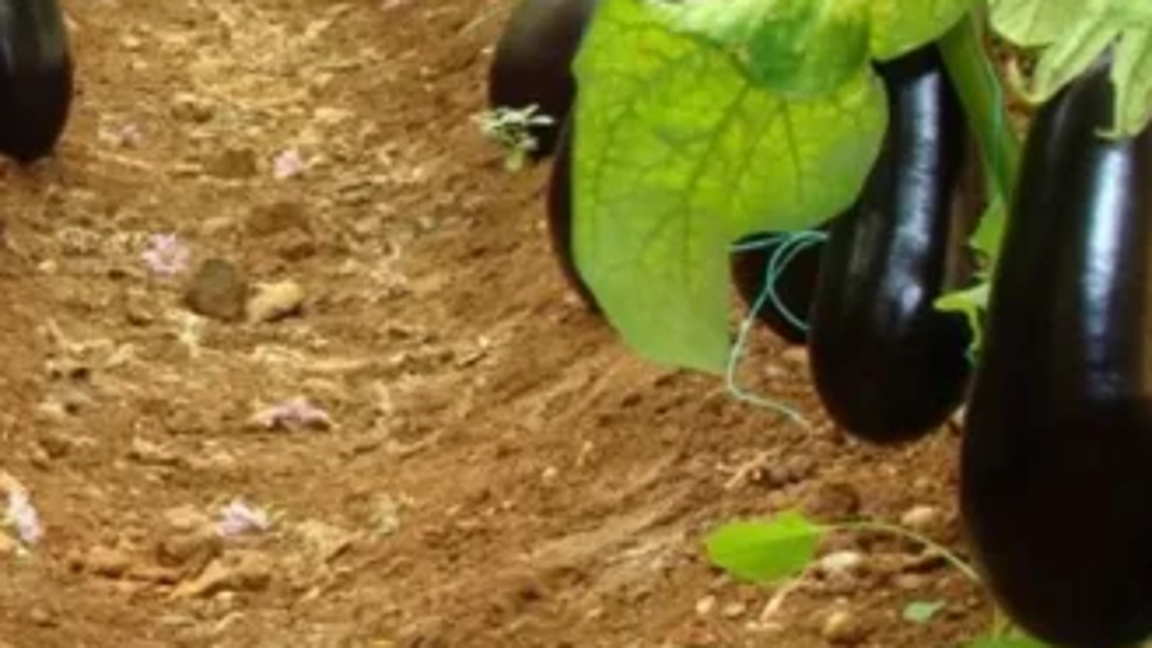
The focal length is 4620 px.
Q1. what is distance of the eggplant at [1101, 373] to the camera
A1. 4.9 ft

